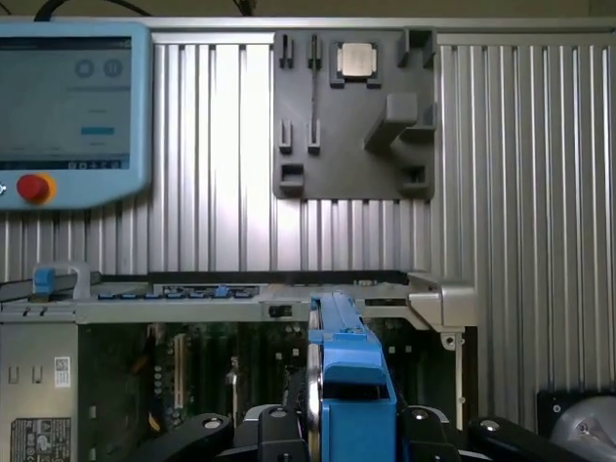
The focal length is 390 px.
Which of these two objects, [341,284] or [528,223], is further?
[528,223]

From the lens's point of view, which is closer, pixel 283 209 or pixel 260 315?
pixel 260 315

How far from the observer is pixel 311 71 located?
0.491 m

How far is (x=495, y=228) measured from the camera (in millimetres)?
498

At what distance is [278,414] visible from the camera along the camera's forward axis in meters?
0.109

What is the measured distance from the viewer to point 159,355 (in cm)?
46.6

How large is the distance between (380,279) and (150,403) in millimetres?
316

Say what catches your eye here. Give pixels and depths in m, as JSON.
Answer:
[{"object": "light-blue touchscreen pendant", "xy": [68, 105], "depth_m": 0.461}]

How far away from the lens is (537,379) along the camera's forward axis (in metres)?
0.493

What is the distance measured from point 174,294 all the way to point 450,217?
349 mm

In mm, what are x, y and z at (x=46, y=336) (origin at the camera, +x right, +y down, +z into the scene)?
(-223, 90, 323)

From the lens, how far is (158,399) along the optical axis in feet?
1.514

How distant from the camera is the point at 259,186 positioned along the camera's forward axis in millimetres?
493

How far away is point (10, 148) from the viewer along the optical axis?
461 mm

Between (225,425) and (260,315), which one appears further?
(260,315)

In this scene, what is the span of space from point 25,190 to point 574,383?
716 mm

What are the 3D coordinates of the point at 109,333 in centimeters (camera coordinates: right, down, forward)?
(-19.6, 10.2, 37.6)

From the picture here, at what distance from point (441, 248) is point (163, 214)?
360mm
